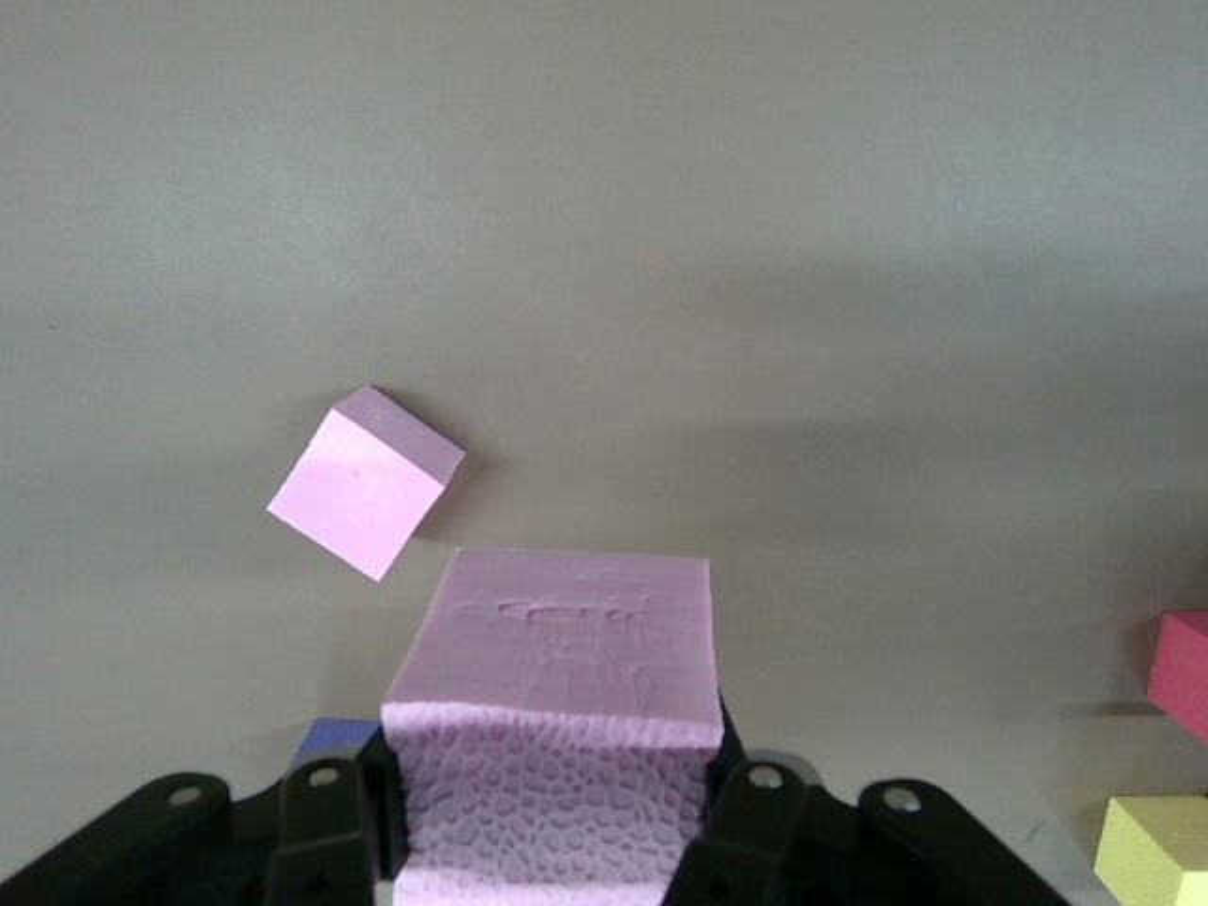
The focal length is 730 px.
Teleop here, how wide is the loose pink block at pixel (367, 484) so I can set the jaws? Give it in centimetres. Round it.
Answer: 6 centimetres or so.
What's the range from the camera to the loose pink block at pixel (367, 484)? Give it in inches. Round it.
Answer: Somewhere near 13 inches.
